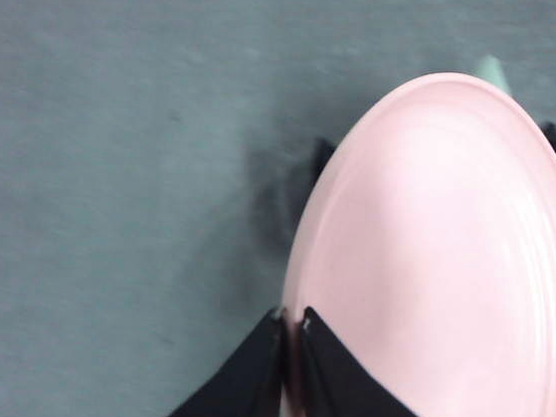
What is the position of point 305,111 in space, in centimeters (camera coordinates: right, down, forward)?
(3.1, -11.1, 52.1)

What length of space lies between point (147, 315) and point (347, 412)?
1.253 ft

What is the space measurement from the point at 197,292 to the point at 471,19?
0.474 meters

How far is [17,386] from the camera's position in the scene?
40.2cm

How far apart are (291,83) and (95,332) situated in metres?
0.337

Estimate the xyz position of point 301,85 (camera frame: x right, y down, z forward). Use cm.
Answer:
(2.7, -14.4, 53.5)

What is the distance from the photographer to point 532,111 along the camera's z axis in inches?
20.42

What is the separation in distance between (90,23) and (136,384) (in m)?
0.432

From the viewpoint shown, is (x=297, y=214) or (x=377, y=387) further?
(x=297, y=214)

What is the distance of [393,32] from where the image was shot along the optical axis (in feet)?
1.865

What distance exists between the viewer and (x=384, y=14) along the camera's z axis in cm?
58.1

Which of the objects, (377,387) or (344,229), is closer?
(377,387)

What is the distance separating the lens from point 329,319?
0.141m

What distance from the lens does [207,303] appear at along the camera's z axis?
1.412ft

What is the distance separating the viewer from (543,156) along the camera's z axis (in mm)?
215

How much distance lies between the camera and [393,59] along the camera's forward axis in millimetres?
551

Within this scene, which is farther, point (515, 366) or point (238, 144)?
point (238, 144)
